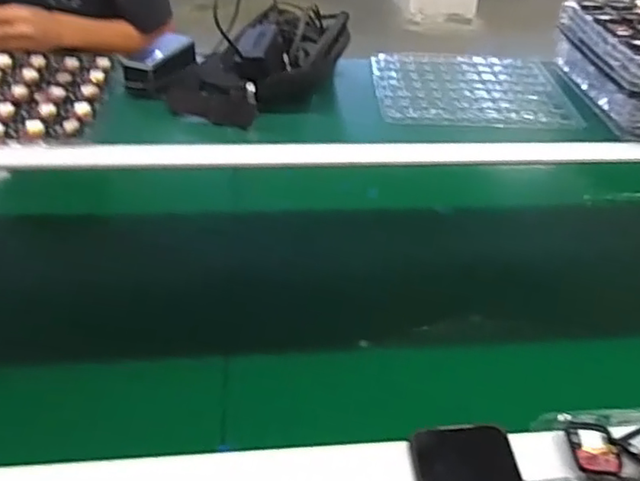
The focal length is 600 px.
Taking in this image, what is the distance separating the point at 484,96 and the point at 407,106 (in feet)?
0.46

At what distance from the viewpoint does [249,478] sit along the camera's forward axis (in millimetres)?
447

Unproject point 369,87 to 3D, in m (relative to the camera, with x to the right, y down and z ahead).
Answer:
(0.082, -0.252, 0.979)

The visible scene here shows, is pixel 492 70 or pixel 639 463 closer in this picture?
pixel 639 463

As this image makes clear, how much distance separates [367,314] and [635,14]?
0.83m

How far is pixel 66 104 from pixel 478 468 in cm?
71.7

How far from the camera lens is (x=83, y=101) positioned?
0.85 m

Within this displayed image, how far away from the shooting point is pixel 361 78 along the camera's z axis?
1004 mm

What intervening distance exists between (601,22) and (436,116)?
308 mm

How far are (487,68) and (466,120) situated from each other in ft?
0.73

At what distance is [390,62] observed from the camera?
103.1 centimetres

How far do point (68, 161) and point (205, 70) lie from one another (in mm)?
267

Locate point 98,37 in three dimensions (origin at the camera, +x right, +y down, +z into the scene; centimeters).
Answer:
(-41.4, -37.8, 112.3)

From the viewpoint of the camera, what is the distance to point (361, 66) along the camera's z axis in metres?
1.01

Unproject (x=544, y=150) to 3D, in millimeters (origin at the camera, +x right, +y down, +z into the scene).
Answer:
(325, -130, 857)

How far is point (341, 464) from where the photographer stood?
1.502ft

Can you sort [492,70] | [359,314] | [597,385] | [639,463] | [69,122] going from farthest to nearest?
[359,314] > [492,70] > [69,122] > [597,385] > [639,463]

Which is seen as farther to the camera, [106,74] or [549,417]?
[106,74]

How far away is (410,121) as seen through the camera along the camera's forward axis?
2.880 feet

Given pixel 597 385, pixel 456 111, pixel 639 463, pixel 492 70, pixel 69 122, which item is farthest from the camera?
pixel 492 70

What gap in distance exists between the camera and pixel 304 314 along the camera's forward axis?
1.37 meters

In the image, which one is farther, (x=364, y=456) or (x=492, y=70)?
(x=492, y=70)

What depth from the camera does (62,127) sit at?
2.621 ft
